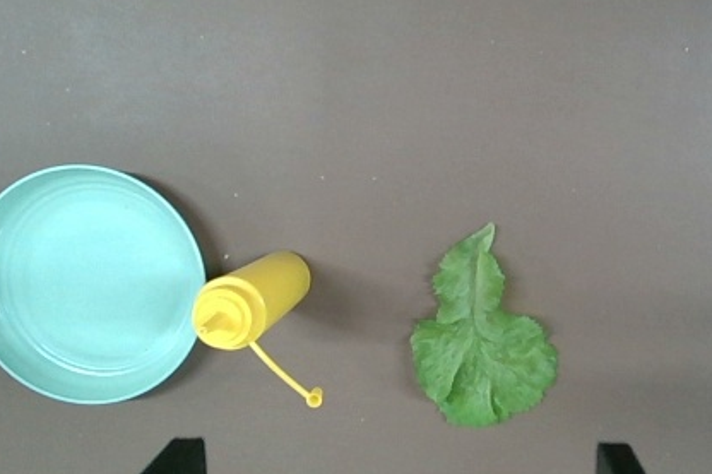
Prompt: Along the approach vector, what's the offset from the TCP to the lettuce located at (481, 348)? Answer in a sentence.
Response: In the pointing direction, the distance still to close between the jaws and the lettuce located at (481, 348) is 380mm.

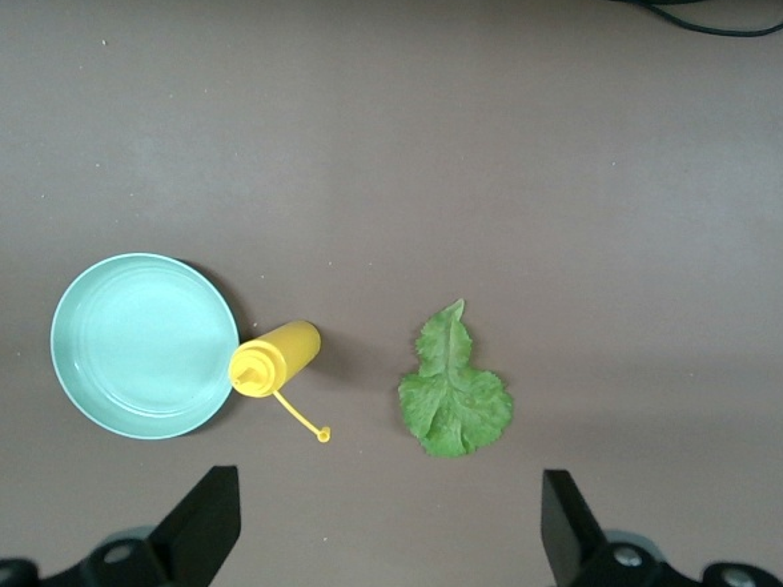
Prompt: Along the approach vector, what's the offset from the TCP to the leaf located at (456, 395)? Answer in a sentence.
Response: In the pointing direction, the distance still to close between the jaws and the leaf located at (456, 395) is 380mm.

